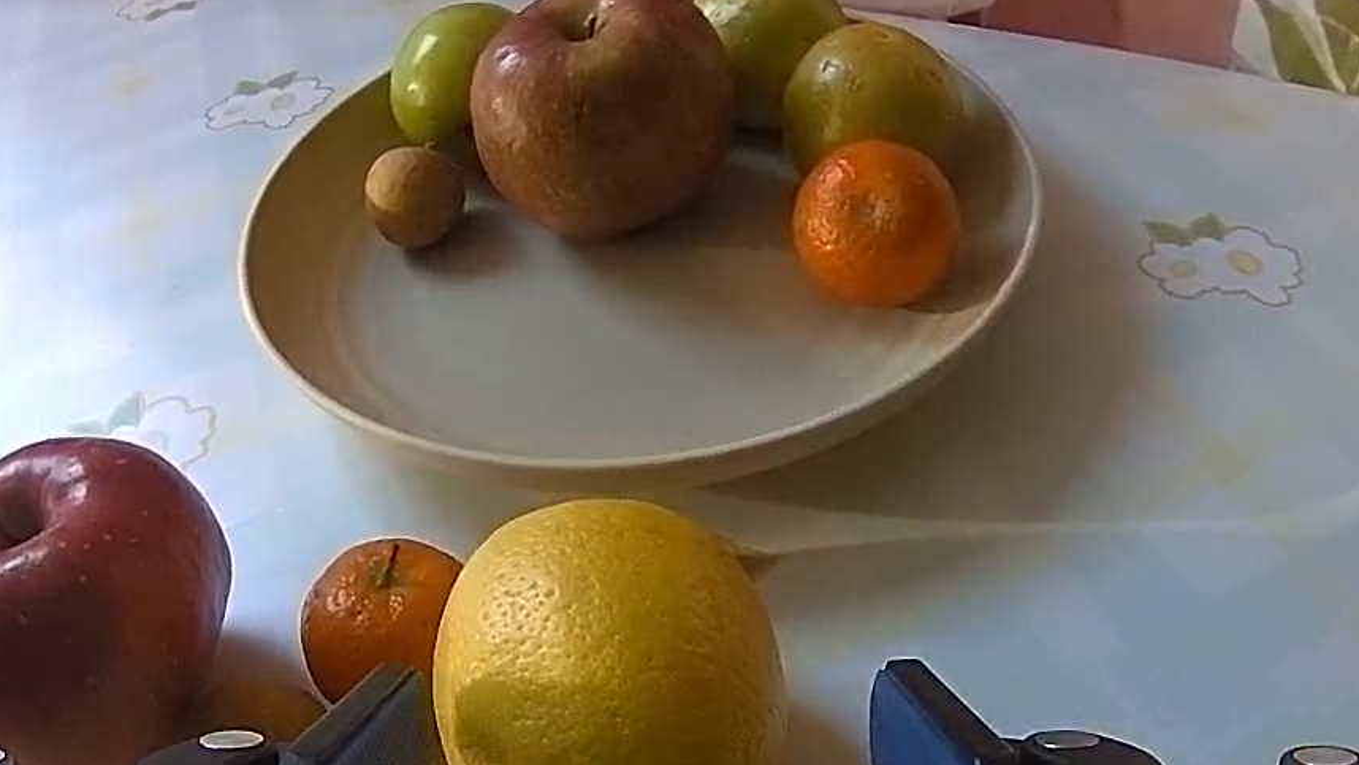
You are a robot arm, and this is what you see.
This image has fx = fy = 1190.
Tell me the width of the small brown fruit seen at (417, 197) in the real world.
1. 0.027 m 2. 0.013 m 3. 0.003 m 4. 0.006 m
1
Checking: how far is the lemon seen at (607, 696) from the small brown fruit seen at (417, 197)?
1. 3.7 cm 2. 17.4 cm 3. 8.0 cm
2
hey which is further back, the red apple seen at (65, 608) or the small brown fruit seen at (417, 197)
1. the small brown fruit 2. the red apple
1
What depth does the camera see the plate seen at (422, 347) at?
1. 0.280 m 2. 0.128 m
1
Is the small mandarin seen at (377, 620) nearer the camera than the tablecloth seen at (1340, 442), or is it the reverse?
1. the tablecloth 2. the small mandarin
2
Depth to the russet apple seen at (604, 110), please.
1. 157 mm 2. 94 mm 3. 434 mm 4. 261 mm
4
